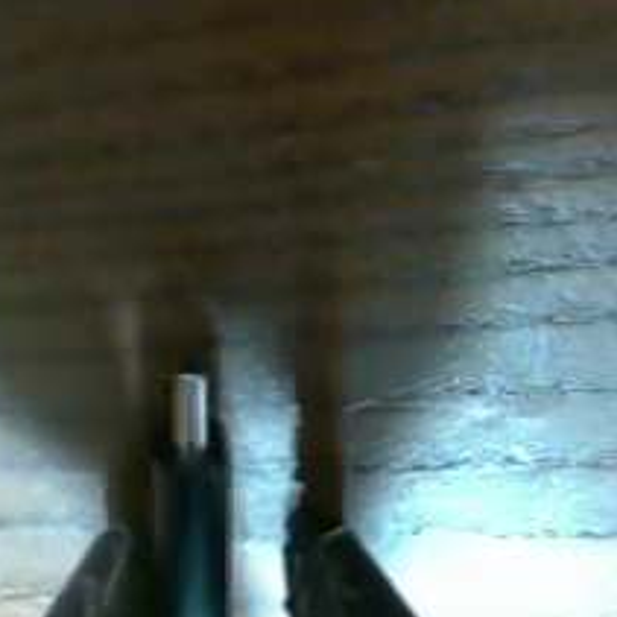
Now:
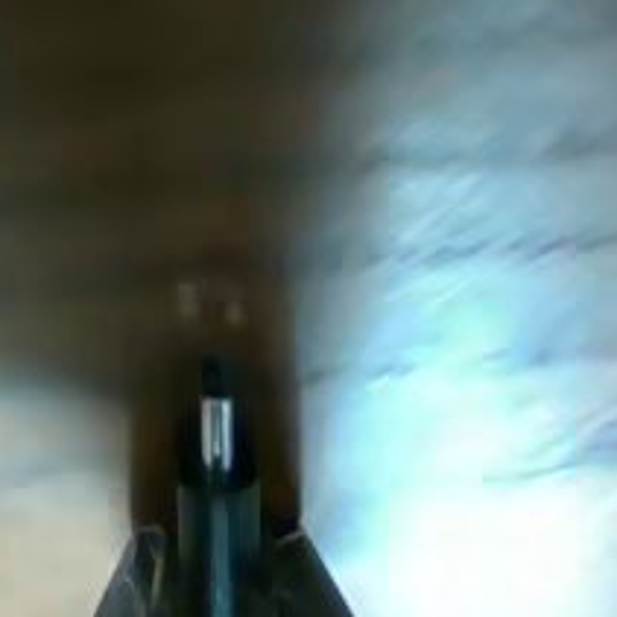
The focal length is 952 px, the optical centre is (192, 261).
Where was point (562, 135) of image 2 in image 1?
out of view
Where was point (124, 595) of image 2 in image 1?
on the gripper
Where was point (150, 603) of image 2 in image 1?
on the gripper
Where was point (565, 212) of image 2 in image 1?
out of view
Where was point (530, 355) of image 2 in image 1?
out of view
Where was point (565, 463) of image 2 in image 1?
out of view
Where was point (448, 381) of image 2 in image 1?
out of view
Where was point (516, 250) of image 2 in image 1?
out of view
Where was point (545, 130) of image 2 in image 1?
out of view
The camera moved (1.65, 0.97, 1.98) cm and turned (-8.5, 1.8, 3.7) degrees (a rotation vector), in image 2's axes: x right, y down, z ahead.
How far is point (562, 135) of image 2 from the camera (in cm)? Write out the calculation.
Match in image 1: out of view, so can't triangulate
Estimated depth: about 6.2 cm
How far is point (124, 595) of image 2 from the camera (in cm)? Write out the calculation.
Match in image 1: it moves with the camera, so can't triangulate
Estimated depth: about 7.9 cm
